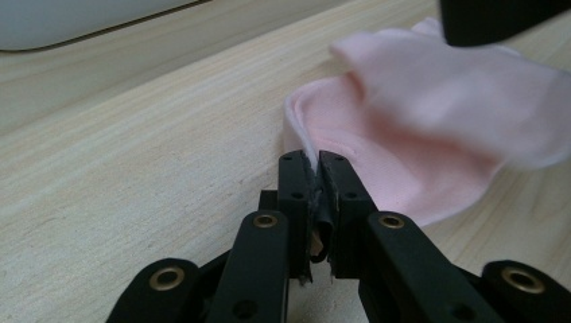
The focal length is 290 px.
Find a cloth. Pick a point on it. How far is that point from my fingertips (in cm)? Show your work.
Where the fingertips would meet: pixel (310, 181), depth ≈ 11.4 cm
Cloth: pixel (418, 128), depth ≈ 12.2 cm
Forward = object depth - fingertip depth = 12.2 - 11.4 = 0.8 cm
Right of the fingertips ≈ 4.6 cm
Down from the fingertips ≈ -2.1 cm
Total distance = √(forward² + right² + down²) = √(0.8² + 4.6² + (-2.1)²) = 5.1 cm
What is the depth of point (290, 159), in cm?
9.0
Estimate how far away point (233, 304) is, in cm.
4.6
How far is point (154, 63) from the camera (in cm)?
14.2
